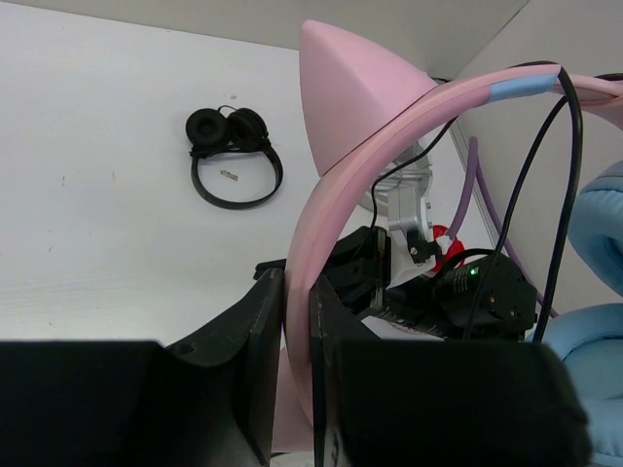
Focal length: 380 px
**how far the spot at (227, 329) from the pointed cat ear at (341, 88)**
Straight-line distance, the spot at (227, 329) to the pointed cat ear at (341, 88): 0.079 m.

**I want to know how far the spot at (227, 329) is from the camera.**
The depth of the spot at (227, 329) is 0.089 m.

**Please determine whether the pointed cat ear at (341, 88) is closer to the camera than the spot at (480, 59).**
Yes.

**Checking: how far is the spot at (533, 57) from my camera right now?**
From the lens, the spot at (533, 57) is about 0.811 m away.

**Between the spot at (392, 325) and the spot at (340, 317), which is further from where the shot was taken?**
When the spot at (340, 317) and the spot at (392, 325) are compared by camera distance, the farther is the spot at (392, 325).

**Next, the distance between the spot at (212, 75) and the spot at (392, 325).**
The vector from the spot at (212, 75) to the spot at (392, 325) has a length of 0.551 m.

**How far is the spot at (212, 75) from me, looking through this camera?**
From the lens, the spot at (212, 75) is about 0.703 m away.

